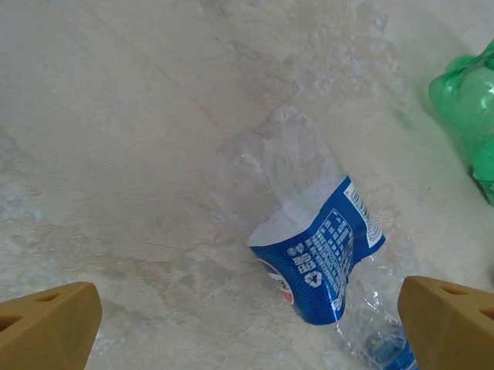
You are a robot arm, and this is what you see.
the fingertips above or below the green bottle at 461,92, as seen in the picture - below
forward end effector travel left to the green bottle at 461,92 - 109 mm
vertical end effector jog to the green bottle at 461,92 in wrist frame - up by 43 mm
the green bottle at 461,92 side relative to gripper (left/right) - right
